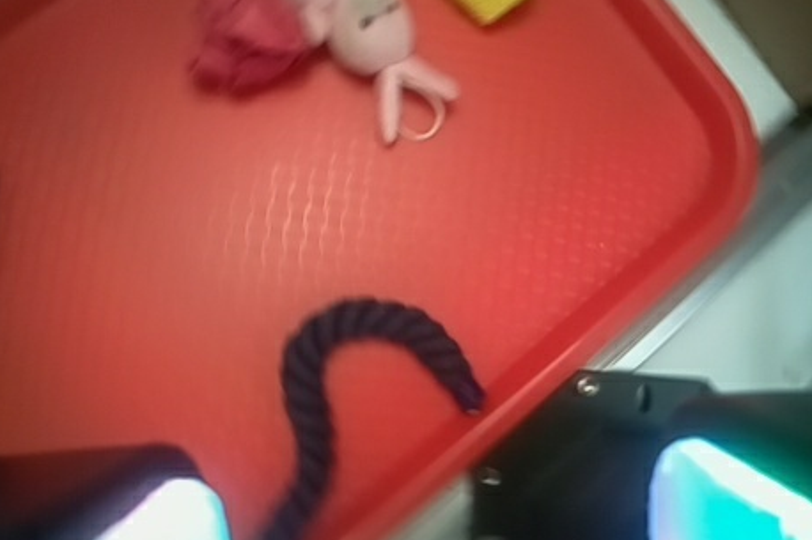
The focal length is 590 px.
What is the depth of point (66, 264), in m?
0.242
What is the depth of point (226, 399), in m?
0.246
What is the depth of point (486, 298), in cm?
26.7
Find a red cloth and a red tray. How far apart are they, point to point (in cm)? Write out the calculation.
Red cloth: at (254, 39), depth ≈ 22.9 cm
Red tray: at (176, 223), depth ≈ 25.0 cm
Difference in the image plane ≈ 8.2 cm
Depth difference = 25.0 - 22.9 = 2.1 cm
Total distance = √(difference in the image plane² + depth difference²) = √(8.2² + 2.1²) = 8.5 cm
